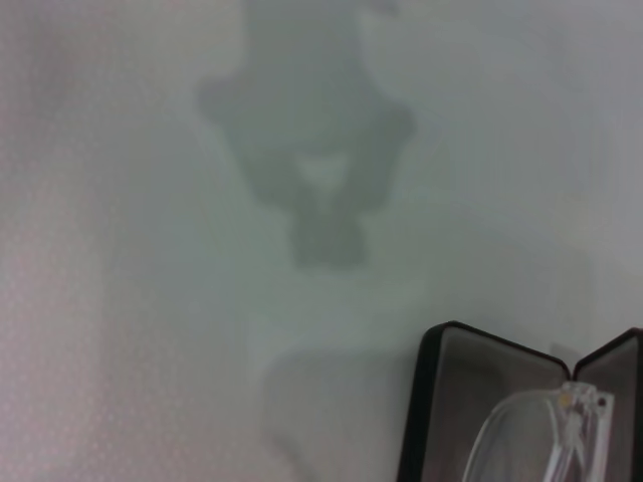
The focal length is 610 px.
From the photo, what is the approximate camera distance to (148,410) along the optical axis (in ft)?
0.72

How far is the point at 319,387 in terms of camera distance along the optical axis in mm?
248

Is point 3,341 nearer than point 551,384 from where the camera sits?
Yes

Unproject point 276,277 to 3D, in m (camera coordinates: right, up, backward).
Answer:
(-0.021, -0.015, -0.253)

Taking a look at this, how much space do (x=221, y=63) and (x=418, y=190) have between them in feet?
0.35

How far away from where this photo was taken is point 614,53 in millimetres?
383

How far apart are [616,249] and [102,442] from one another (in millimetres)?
276

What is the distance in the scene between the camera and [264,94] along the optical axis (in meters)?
0.27

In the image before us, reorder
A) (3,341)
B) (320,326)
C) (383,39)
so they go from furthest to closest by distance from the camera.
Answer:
(383,39) → (320,326) → (3,341)

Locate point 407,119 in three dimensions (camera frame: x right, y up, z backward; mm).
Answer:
(39, 61, -303)

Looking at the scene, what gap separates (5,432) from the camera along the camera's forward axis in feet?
0.66

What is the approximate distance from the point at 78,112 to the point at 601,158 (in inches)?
10.95

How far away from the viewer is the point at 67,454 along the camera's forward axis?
0.21 metres

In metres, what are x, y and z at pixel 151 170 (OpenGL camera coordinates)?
(-0.070, 0.029, -0.243)

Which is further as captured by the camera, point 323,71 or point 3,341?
point 323,71

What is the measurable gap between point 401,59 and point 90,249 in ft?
0.59

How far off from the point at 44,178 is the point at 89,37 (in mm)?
63

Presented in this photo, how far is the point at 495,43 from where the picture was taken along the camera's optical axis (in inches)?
13.48

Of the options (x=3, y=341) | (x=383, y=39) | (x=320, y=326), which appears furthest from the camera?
(x=383, y=39)

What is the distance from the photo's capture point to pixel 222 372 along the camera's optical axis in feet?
0.77

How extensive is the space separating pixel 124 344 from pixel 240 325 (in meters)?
0.04

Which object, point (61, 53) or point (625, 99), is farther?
point (625, 99)

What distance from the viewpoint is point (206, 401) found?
22.8 centimetres
